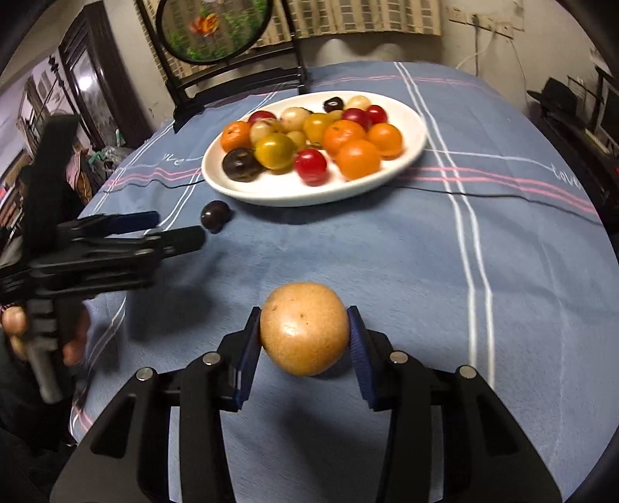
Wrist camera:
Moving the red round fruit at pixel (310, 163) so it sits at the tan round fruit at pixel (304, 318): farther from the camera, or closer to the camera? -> Closer
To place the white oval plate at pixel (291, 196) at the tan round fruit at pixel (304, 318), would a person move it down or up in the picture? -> Down
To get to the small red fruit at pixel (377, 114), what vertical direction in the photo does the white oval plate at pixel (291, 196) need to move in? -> Up
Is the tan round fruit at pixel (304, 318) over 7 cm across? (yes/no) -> No
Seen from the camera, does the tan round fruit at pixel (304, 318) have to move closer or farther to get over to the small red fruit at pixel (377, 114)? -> Farther
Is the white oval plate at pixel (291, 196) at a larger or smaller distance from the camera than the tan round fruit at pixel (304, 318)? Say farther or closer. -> Farther
